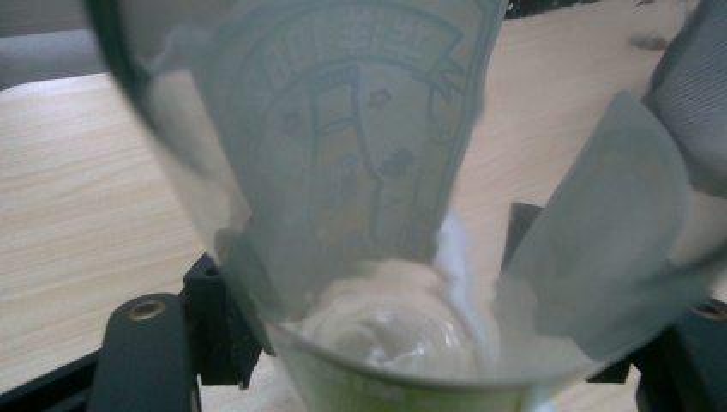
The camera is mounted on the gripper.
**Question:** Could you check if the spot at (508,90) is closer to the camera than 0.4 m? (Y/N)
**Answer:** Y

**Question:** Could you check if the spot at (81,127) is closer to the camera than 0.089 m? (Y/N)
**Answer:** N

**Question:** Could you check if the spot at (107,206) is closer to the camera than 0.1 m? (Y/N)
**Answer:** N

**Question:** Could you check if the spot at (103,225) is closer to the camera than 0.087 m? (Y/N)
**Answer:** N

